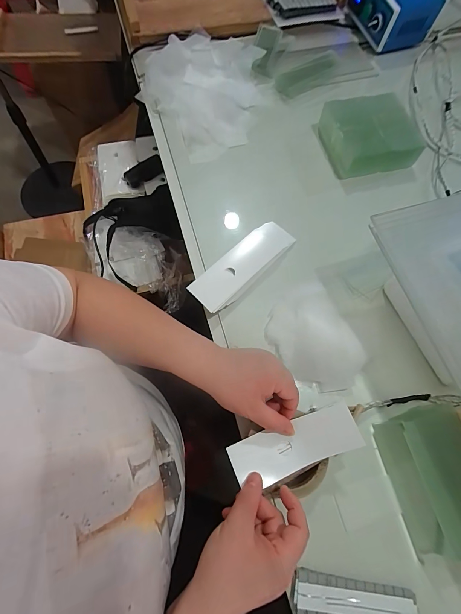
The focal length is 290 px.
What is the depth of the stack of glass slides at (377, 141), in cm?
52.2
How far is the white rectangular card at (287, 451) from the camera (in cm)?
33.0
